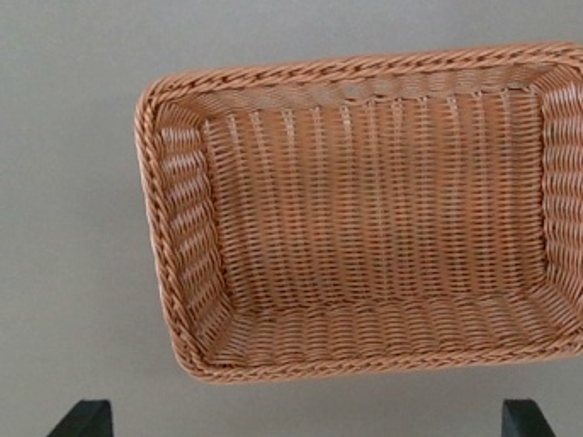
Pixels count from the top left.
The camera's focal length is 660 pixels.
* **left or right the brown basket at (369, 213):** Right
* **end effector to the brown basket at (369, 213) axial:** 39 centimetres
